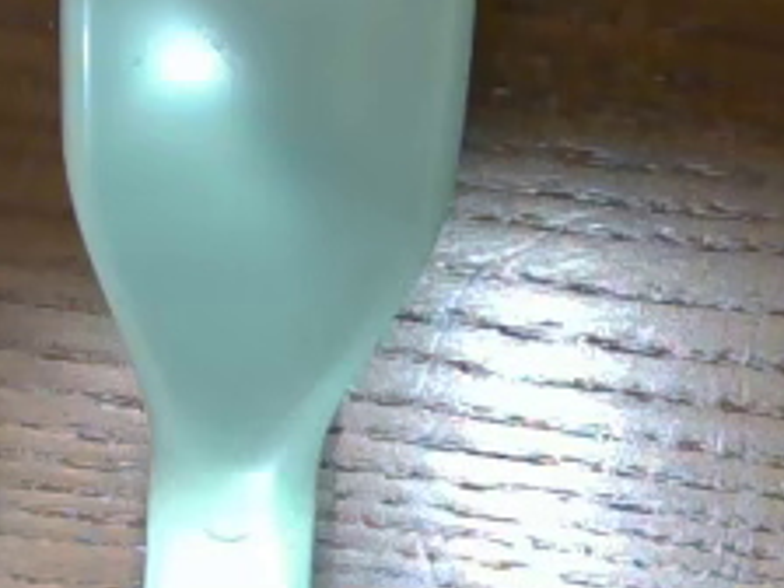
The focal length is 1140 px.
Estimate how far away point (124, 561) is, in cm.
9.9
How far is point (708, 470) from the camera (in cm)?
9.2
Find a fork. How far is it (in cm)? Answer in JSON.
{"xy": [264, 40], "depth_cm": 7.1}
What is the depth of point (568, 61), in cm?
7.6
